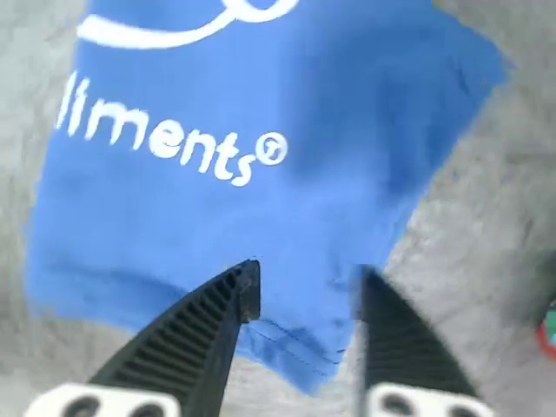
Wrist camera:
Question: Estimate depth: the spot at 135,192.
A. 30.6 inches
B. 11.9 inches
C. 19.1 inches
D. 7.4 inches
Answer: D.

Question: Can you estimate how far the spot at 160,373 is from the spot at 135,192?
A. 2.7 inches
B. 4.8 inches
Answer: B.

Question: is the spot at 546,388 more distant from the lens than the spot at 517,35
A. Yes
B. No
Answer: A.

Question: what is distance between the spot at 550,387 and the spot at 546,388
Answer: 0.1 inches

Question: Say whether the spot at 292,56 sits closer to the lens than the spot at 160,373 does.
A. No
B. Yes
Answer: A.

Question: Taking depth into account, what's the distance between the spot at 517,35 and the spot at 292,56?
A. 1.7 inches
B. 4.9 inches
C. 2.4 inches
D. 3.4 inches
Answer: D.

Question: Less than 3 inches from the camera: is that where the spot at 179,145 is?
A. Yes
B. No
Answer: B.

